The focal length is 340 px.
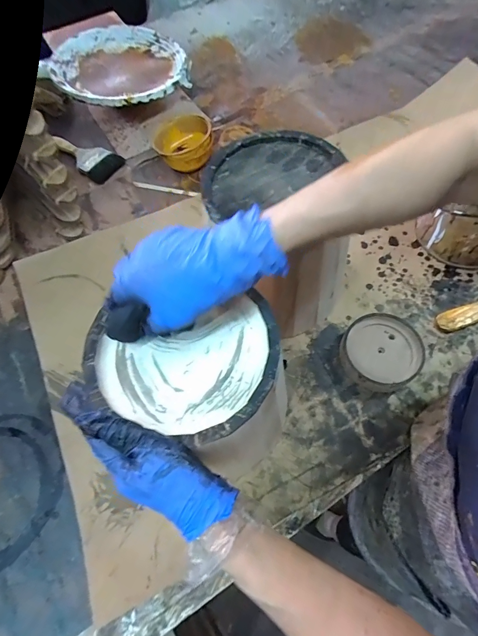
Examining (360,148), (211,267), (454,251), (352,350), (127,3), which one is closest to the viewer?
(211,267)

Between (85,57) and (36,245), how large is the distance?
0.487m

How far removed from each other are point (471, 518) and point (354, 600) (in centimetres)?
11.2

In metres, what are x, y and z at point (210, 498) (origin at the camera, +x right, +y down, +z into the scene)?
(-0.021, 0.131, 0.245)

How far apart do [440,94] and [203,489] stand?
83.7 cm

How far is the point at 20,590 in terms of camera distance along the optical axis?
15.23 inches

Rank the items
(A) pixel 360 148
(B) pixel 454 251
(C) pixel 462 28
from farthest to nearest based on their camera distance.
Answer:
(C) pixel 462 28 → (A) pixel 360 148 → (B) pixel 454 251

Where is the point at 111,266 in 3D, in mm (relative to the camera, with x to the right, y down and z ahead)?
(-223, -90, 586)

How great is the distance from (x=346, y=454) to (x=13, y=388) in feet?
1.581

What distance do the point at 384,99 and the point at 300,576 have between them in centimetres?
90.5

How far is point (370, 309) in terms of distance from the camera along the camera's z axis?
53.3cm

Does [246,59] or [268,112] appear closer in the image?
[268,112]

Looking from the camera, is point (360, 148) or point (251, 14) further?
point (251, 14)

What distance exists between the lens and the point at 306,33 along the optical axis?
87.5cm

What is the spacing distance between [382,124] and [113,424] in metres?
0.757

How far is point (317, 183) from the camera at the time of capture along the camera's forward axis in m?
0.258

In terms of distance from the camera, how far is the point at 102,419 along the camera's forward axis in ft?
0.839

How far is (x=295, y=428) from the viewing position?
1.519ft

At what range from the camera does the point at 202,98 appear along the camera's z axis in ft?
2.585

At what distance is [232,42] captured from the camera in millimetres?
888

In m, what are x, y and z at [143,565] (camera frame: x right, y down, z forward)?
(-0.110, 0.286, 0.388)

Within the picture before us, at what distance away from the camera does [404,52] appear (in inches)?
31.89

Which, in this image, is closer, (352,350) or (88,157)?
(352,350)
